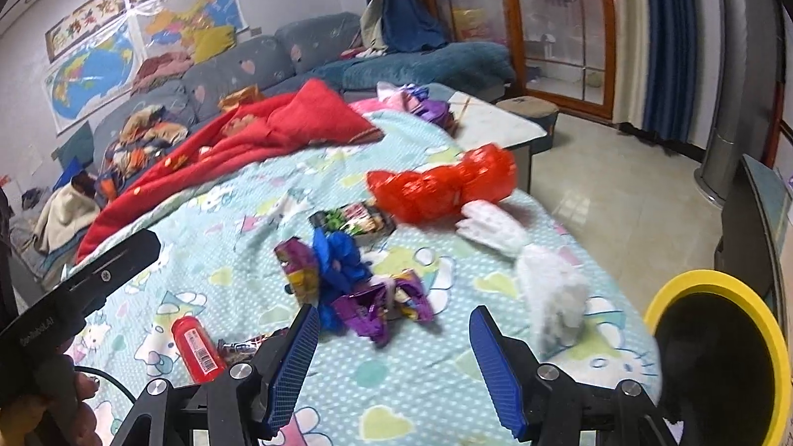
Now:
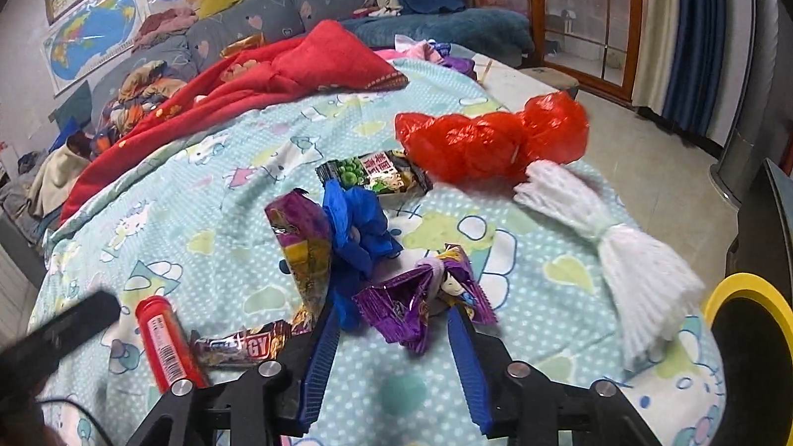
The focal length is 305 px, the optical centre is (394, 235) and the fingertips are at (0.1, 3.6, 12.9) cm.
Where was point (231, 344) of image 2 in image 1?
[250, 346]
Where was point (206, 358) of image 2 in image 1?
[231, 358]
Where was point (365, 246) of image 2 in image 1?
[344, 273]
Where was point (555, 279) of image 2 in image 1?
[483, 289]
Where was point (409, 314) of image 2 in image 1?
[370, 315]
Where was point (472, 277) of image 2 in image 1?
[422, 292]
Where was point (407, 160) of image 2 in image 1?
[378, 208]
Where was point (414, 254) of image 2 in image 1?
[381, 278]
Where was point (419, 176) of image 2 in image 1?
[387, 220]
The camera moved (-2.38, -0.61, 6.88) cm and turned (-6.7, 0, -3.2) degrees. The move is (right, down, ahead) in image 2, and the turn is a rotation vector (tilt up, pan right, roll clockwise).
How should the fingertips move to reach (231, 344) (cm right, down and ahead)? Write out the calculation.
Same point in image 1: (250, 346)
Lens distortion: noticeable, but triangulation still works here
With the camera's turn undone = (250, 346) rotated by (6.7, 0, 3.2) degrees = (250, 299)
Shift in y = 299 - 344 = -45 px
Pixels from centre = 299 - 235 = 64 px
Depth = (focal length * move down - pixels from centre * move ahead) / shift = (305 * (-0.61) - 64 * 6.88) / (-45) = (-186.05 - 440.32) / (-45) = -626.37 / (-45) = 13.9 cm
Right of the camera ~ -8.7 cm
Down from the camera ~ 5.8 cm
From the fingertips = (right, down, depth) - fingertips = (-8.7, 5.8, 13.9) - (0.1, 3.6, 12.9) = (-8.8, 2.2, 1.0) cm
Between the fingers? no
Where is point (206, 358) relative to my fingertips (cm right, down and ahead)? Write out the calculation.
Same point in image 1: (231, 358)
Lens distortion: noticeable, but triangulation still works here
With the camera's turn undone = (231, 358) rotated by (6.7, 0, 3.2) degrees = (232, 309)
Shift in y = 309 - 358 = -49 px
Pixels from centre = 309 - 235 = 74 px
Depth = (focal length * move down - pixels from centre * move ahead) / shift = (305 * (-0.61) - 74 * 6.88) / (-49) = (-186.05 - 509.12) / (-49) = -695.17 / (-49) = 14.2 cm
Right of the camera ~ -11.0 cm
Down from the camera ~ 7.2 cm
From the fingertips = (right, down, depth) - fingertips = (-11.0, 7.2, 14.2) - (0.1, 3.6, 12.9) = (-11.1, 3.6, 1.3) cm
Between the fingers? no
